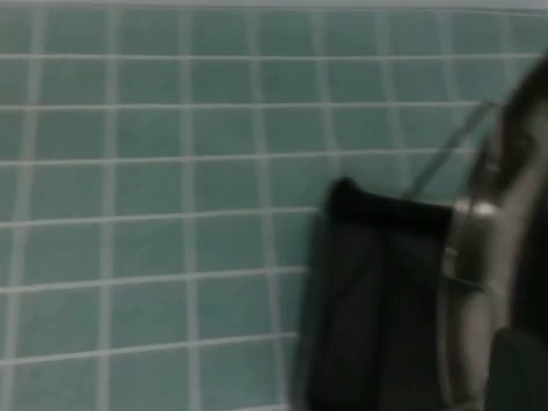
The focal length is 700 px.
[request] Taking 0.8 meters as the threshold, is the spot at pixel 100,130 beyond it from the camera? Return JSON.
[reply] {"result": false}
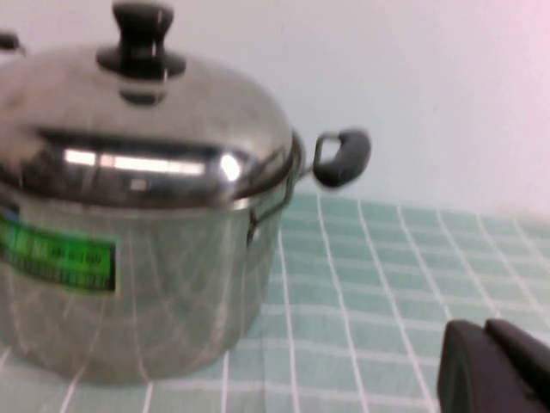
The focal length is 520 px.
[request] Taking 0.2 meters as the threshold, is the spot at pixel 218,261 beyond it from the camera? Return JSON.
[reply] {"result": true}
